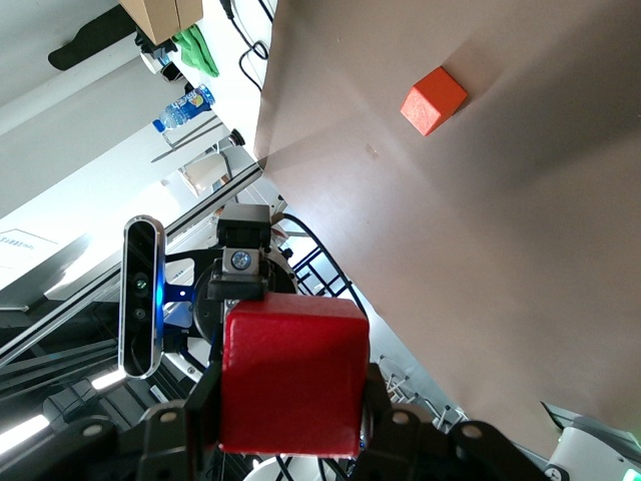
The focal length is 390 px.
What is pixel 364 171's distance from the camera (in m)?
0.773

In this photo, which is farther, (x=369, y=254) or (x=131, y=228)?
(x=369, y=254)

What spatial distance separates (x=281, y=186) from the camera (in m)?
1.283

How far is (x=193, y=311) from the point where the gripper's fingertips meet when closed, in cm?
12.3

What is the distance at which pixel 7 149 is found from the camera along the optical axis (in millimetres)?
2115

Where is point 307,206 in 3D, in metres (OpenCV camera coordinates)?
(-0.047, -0.108, 1.198)

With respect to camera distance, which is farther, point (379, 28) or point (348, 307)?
point (379, 28)

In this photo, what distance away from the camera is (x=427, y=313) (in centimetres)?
100.7

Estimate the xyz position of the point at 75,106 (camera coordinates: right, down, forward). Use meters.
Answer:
(-1.437, -0.786, 2.228)

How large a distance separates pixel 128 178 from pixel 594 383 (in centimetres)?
282.0

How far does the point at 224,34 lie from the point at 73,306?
2.828 ft

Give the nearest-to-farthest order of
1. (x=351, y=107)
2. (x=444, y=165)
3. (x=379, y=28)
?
(x=379, y=28) < (x=444, y=165) < (x=351, y=107)

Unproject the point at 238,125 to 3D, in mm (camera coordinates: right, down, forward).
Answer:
(-265, -365, 1216)

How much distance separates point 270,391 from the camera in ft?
0.448

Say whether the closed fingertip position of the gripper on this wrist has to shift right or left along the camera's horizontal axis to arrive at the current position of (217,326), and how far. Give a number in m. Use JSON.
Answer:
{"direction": "left", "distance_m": 0.057}

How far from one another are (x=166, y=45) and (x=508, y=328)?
1.190 m

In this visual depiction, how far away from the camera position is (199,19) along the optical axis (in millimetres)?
887

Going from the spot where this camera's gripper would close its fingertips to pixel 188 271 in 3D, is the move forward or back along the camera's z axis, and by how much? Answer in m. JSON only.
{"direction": "forward", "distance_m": 0.150}

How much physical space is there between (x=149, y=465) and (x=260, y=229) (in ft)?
0.444

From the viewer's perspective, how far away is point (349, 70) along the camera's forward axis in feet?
1.967

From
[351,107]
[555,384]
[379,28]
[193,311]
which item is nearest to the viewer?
[193,311]

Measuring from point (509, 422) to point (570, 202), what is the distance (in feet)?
2.798

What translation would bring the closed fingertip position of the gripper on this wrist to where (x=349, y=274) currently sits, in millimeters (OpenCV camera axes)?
(100, 50, 1170)

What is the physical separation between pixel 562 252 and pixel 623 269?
69mm

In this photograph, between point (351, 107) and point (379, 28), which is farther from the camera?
point (351, 107)

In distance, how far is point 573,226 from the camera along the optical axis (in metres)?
0.455

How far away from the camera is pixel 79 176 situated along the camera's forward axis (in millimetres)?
2323
